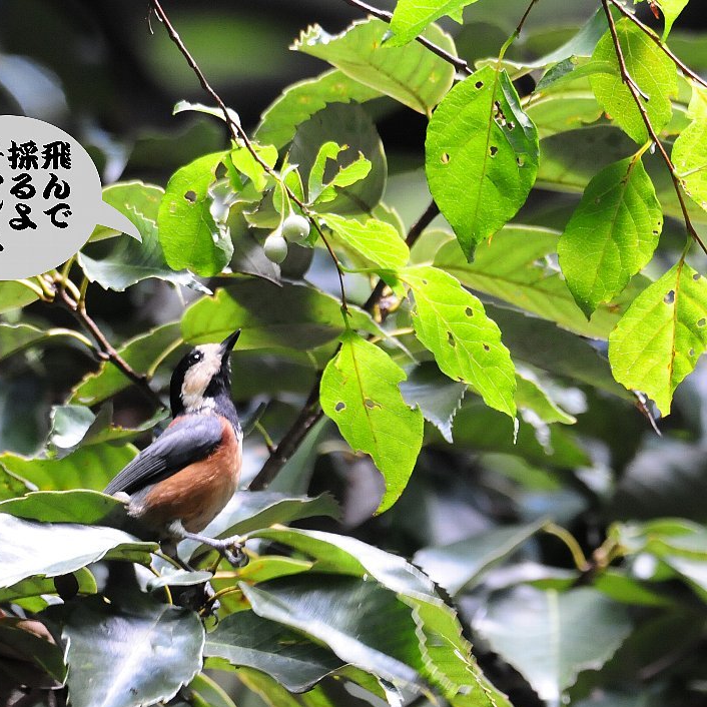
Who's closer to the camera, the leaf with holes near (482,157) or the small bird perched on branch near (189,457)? The leaf with holes
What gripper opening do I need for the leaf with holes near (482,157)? About 4.8cm
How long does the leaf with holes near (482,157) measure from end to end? About 8.2cm
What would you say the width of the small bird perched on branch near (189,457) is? About 5.2cm
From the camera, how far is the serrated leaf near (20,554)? About 66.4cm
